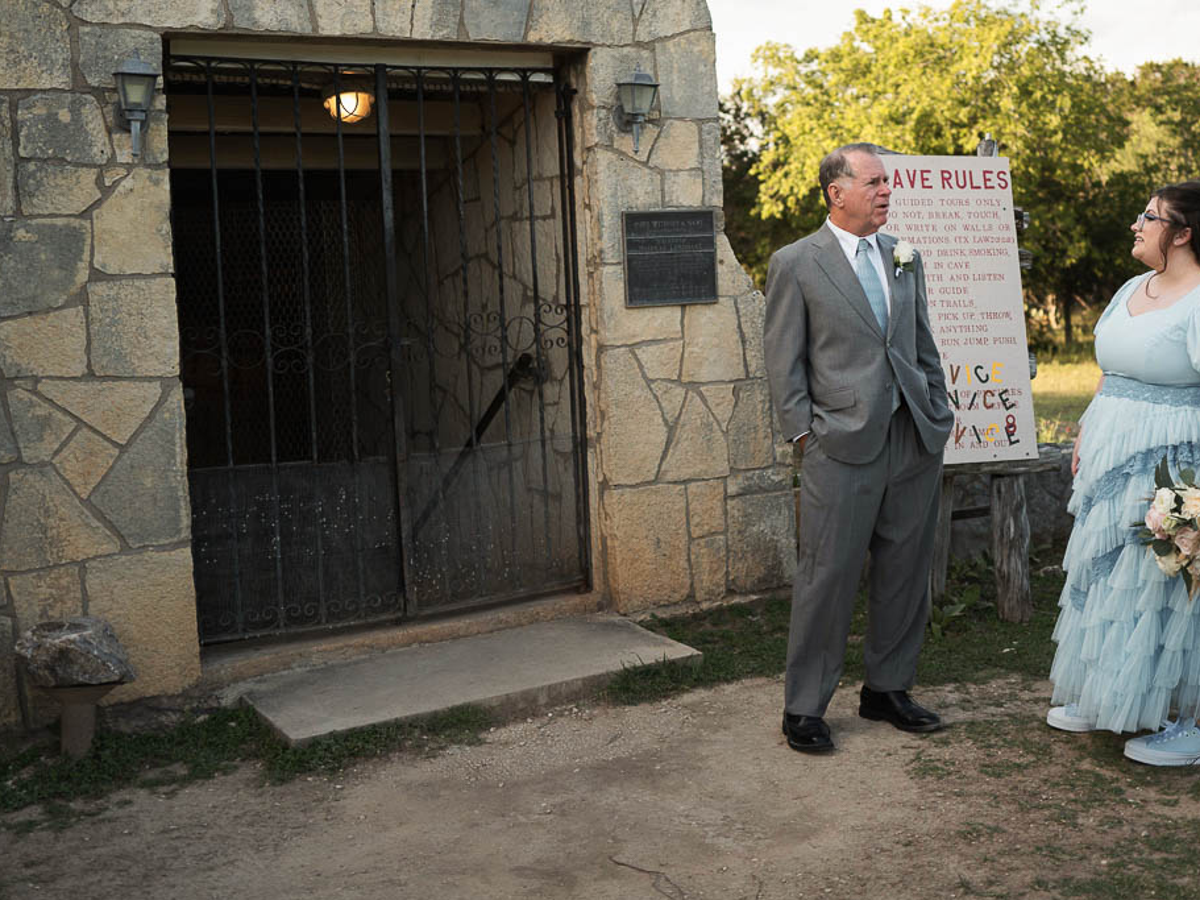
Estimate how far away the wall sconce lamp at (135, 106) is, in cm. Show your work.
Edge pixels: (151, 66), (132, 155)
Actual span ≈ 32.8 cm
Span in pixels = √((151 - 132)² + (155 - 66)²) = 91 px
Focal length ≈ 1380 px
Depth = focal length · actual span / span in pixels = 1380 · 32.8 / 91 = 497.4 cm
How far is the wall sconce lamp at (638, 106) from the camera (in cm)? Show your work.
Edge pixels: (637, 68), (636, 152)
Actual span ≈ 36.0 cm
Span in pixels = √((637 - 636)² + (152 - 68)²) = 84 px
Depth = focal length · actual span / span in pixels = 1380 · 36.0 / 84 = 591.4 cm
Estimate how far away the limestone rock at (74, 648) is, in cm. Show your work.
Edge pixels: (17, 656), (124, 649)
Actual span ≈ 35.0 cm
Span in pixels = √((124 - 17)² + (656 - 649)²) = 107 px
Depth = focal length · actual span / span in pixels = 1380 · 35.0 / 107 = 451.4 cm
